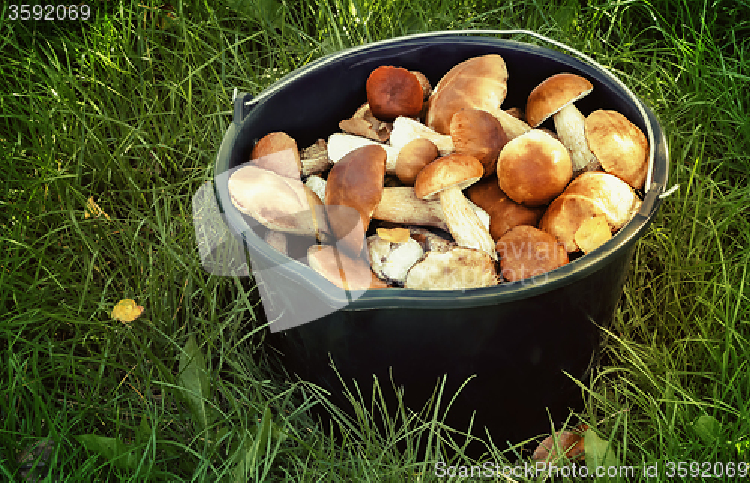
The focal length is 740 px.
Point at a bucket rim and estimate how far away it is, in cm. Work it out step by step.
Pixel: (480, 291)
Edges: (228, 215), (665, 170)
Size in pixels = √((665 − 228)² + (215 − 170)²) = 439 px
Physical size ≈ 28.3 cm
Distance = focal length × physical size / size in pixels = 740 × 28.3 / 439 = 47.7 cm
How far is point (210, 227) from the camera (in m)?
0.731
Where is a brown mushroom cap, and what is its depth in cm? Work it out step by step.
Pixel: (354, 194)
Edges: (342, 246), (366, 146)
Size in pixels = √((366 − 342)² + (246 − 146)²) = 103 px
Physical size ≈ 7.6 cm
Distance = focal length × physical size / size in pixels = 740 × 7.6 / 103 = 54.6 cm
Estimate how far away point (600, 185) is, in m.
0.549
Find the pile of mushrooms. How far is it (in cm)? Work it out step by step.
Pixel: (449, 183)
Edges: (236, 204), (647, 159)
Size in pixels = √((647 − 236)² + (204 − 159)²) = 413 px
Physical size ≈ 31.7 cm
Distance = focal length × physical size / size in pixels = 740 × 31.7 / 413 = 56.8 cm
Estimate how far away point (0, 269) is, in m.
0.644
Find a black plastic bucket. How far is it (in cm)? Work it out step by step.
Pixel: (444, 324)
Edges: (296, 72), (566, 414)
Size in pixels = √((566 − 296)² + (414 − 72)²) = 436 px
Physical size ≈ 31.4 cm
Distance = focal length × physical size / size in pixels = 740 × 31.4 / 436 = 53.3 cm
